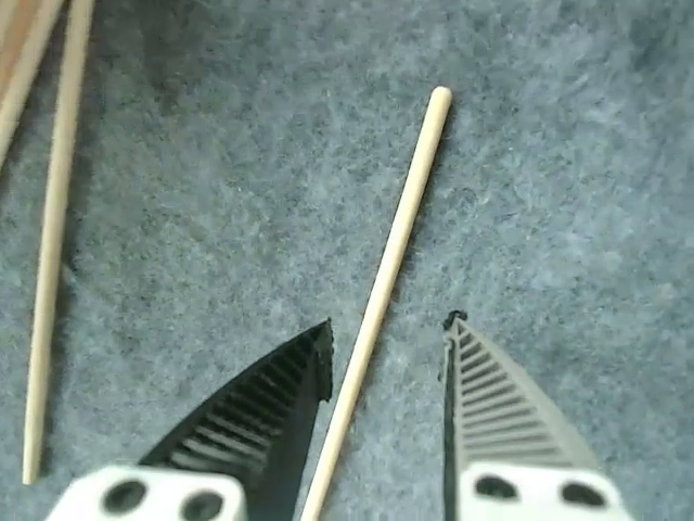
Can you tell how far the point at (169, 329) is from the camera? approximately 16.7 cm
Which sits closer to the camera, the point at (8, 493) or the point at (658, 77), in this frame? the point at (658, 77)
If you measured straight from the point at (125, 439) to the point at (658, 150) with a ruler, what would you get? approximately 19.8 cm
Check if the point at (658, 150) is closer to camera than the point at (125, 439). yes
